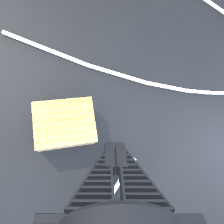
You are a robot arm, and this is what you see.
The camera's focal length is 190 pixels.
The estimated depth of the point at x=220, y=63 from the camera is twenty-one centimetres.
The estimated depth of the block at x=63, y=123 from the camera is thirteen centimetres.
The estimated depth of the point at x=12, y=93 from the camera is fifteen centimetres.
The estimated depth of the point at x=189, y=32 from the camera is twenty-one centimetres.
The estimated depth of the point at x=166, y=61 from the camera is twenty centimetres.
